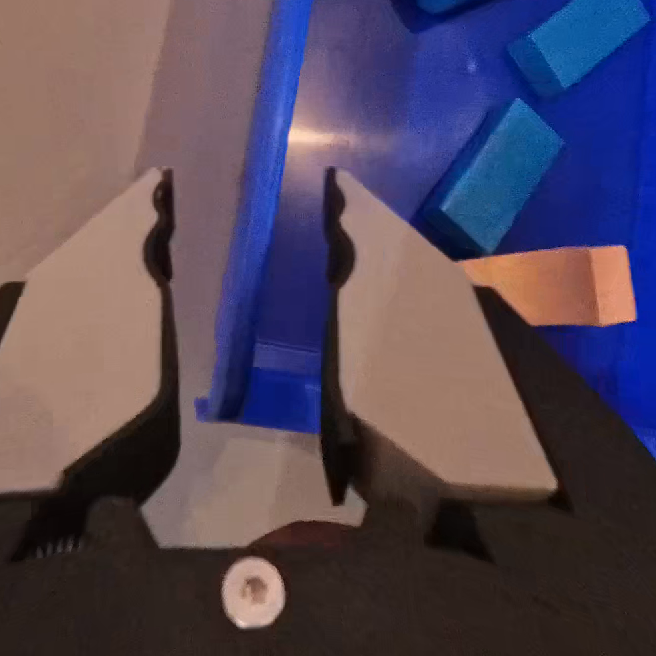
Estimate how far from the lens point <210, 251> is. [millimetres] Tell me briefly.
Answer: Around 198 mm.
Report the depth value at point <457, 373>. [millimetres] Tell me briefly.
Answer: Close to 83 mm.
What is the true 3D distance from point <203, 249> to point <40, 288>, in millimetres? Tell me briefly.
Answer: Straight line: 114 mm.
